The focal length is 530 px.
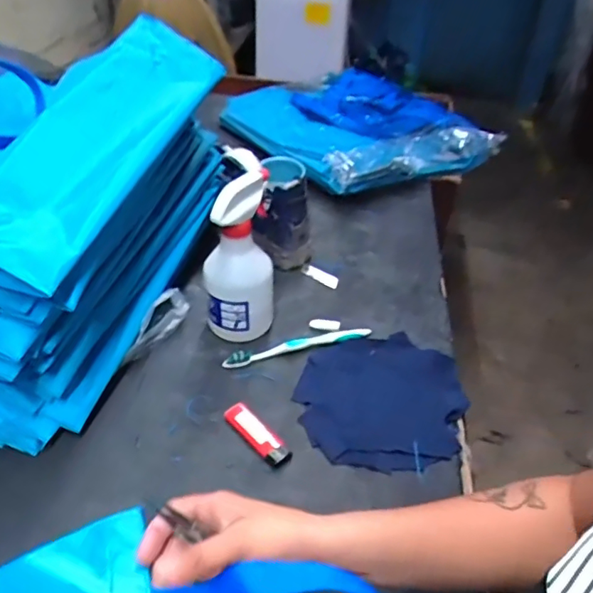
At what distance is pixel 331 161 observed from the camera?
0.84 metres

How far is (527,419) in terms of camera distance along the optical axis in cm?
156.0

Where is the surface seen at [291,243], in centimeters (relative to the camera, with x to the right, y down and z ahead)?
(-0.7, -7.3, 72.8)

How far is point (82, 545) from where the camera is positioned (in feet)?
1.37

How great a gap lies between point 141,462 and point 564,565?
37.7cm

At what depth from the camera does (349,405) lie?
55.4 cm

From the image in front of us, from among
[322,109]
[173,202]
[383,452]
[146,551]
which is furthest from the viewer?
[322,109]

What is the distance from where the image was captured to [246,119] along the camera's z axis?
3.359 ft

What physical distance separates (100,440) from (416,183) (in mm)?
680

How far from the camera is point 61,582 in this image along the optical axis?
0.39 meters

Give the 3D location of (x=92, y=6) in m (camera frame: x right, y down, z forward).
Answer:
(-0.782, -1.109, 2.026)

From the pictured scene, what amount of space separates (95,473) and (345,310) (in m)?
0.35

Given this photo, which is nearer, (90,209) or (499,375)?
(90,209)

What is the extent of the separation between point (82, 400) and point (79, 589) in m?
0.20

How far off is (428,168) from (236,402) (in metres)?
0.60

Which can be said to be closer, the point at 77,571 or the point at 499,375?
the point at 77,571

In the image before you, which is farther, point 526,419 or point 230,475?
point 526,419

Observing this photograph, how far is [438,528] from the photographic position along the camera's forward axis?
36.8 centimetres

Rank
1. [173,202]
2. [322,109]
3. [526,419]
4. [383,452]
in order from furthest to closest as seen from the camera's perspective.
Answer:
[526,419] > [322,109] > [173,202] > [383,452]

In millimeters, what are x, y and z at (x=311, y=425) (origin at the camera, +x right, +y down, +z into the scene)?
(16, 131, 539)

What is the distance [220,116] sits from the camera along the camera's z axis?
1.07 meters

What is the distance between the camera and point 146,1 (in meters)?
1.69

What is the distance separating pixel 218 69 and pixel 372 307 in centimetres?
34.6
